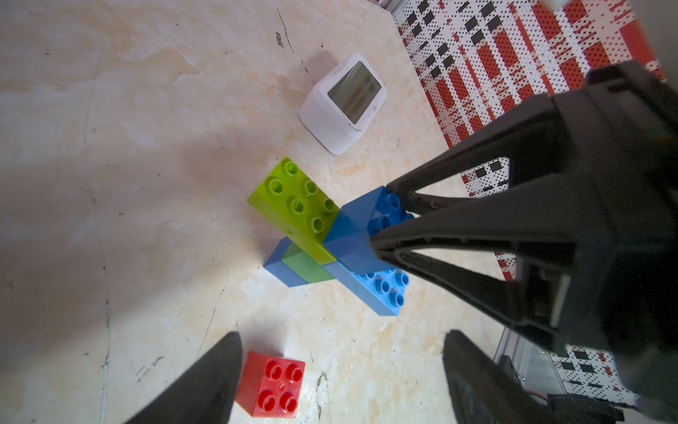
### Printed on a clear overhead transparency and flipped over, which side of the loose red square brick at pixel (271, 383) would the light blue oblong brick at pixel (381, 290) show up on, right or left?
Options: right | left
left

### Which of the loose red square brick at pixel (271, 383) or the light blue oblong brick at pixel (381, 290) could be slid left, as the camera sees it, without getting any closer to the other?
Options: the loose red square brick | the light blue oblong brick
the loose red square brick

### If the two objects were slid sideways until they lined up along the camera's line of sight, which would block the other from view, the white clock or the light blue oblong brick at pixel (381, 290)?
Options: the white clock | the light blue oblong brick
the light blue oblong brick

